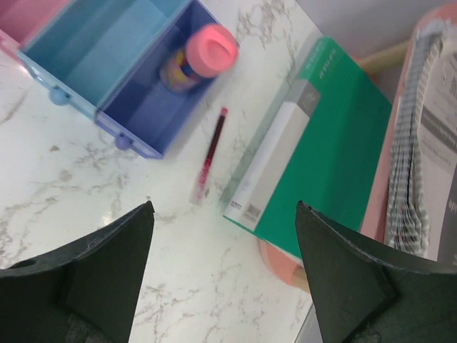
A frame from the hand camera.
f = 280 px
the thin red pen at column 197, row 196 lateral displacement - 38mm left
